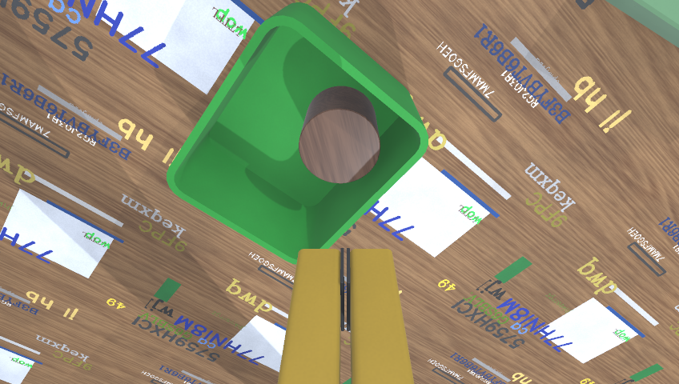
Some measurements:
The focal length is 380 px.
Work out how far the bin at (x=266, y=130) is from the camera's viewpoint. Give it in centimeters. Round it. 22 cm
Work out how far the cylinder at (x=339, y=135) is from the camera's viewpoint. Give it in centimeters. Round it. 18 cm
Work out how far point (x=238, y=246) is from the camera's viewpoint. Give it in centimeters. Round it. 27 cm
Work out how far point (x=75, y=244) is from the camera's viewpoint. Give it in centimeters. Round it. 28 cm
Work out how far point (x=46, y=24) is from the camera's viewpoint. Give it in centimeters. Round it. 20 cm
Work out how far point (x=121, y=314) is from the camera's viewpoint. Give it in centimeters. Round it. 31 cm
